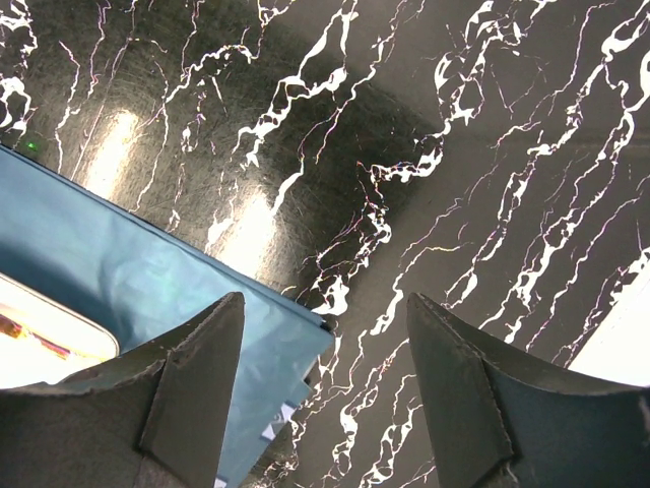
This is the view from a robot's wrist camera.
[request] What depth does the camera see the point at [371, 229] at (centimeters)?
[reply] 36.2 centimeters
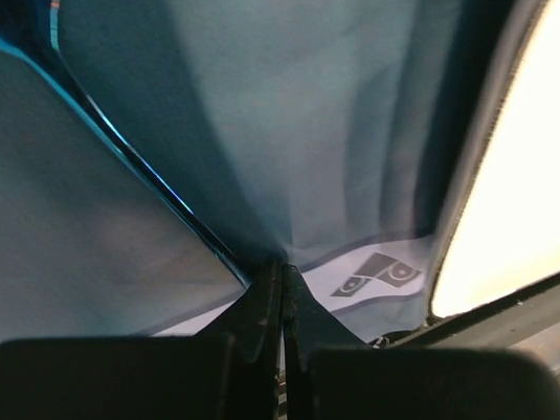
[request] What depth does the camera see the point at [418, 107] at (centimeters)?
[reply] 11.6 centimeters
